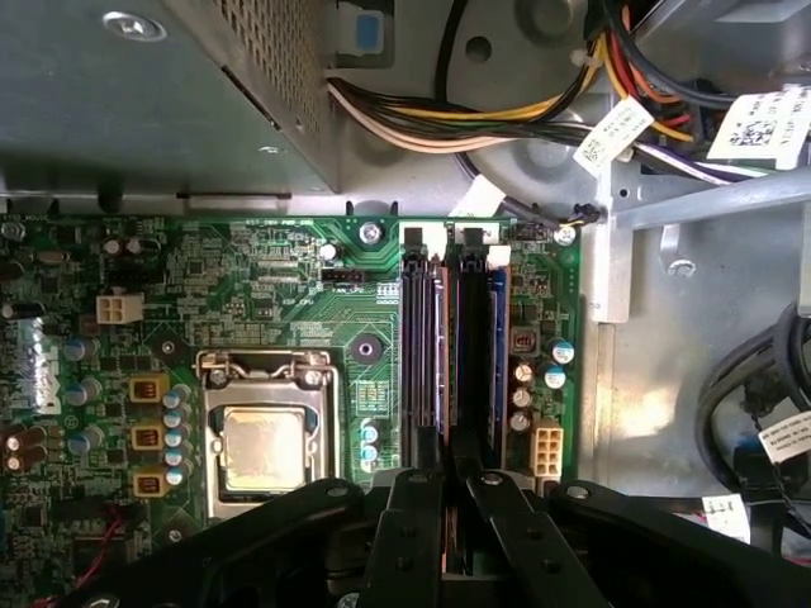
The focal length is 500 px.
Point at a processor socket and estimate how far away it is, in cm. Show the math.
Pixel: (271, 430)
Endpoints: (205, 435), (338, 426)
Span in pixels = √((338 − 205)² + (435 − 426)²) = 133 px
Actual span ≈ 5.0 cm
Distance = focal length × actual span / span in pixels = 500 × 5.0 / 133 = 18.8 cm
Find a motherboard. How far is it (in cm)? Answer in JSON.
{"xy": [204, 366], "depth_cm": 18.7}
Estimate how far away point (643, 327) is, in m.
0.21
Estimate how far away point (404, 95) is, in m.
0.19
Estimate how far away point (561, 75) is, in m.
0.19
